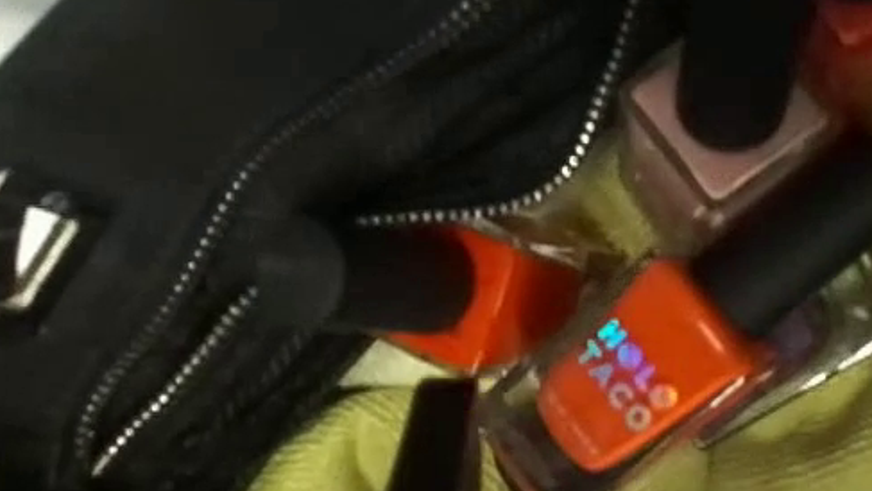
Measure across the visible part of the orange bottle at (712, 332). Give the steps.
Physical span ≈ 2.3 cm
Endpoints: (659, 260), (752, 387)
Span in the image = √((752 - 659)² + (387 - 260)²) = 157 px
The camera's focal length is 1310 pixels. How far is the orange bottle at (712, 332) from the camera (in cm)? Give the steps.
Depth = focal length × physical span / span in the image = 1310 × 2.3 / 157 = 19.2 cm
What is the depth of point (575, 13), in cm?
19.0
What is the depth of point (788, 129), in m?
0.196
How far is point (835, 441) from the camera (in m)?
0.244
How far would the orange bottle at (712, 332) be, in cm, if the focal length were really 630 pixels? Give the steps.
Depth = focal length × physical span / span in the image = 630 × 2.3 / 157 = 9.2 cm
